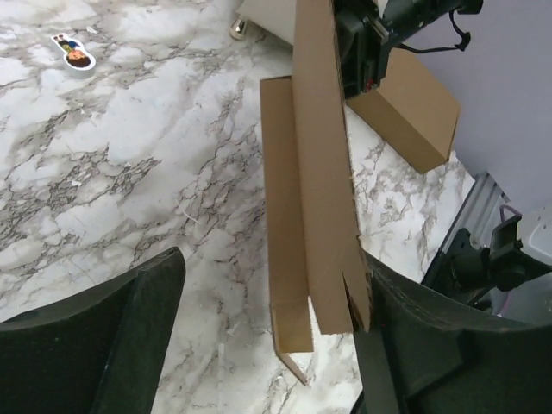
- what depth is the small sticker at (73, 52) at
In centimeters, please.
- Approximately 37.1cm.
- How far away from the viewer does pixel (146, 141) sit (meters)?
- Approximately 0.394m.
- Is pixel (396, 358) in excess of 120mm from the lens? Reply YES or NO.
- NO.
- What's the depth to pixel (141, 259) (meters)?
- Approximately 0.348m.
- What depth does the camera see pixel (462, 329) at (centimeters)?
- Approximately 5.7cm.
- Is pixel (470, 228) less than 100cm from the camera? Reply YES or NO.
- YES.
